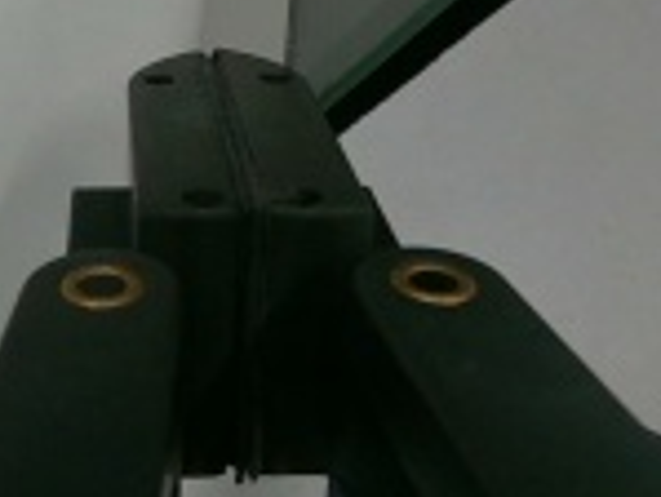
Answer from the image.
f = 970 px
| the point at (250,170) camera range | 0.08 m |
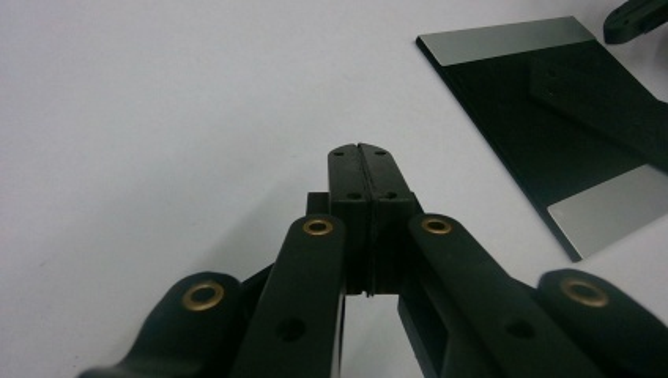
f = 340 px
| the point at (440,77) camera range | 0.21 m |
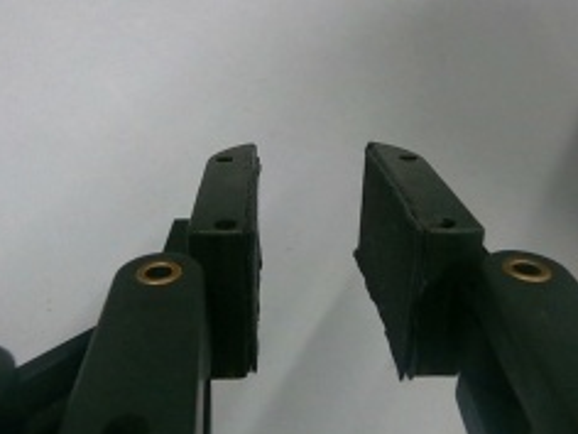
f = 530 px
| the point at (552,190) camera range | 0.19 m |
